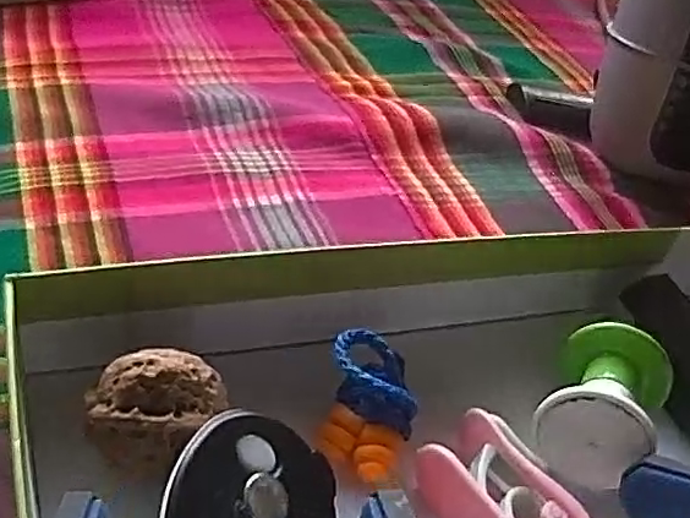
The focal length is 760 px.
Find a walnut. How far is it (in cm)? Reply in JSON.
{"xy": [147, 402], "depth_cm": 15.5}
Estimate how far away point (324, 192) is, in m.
0.251
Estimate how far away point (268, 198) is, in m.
0.245
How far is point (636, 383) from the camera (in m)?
0.183
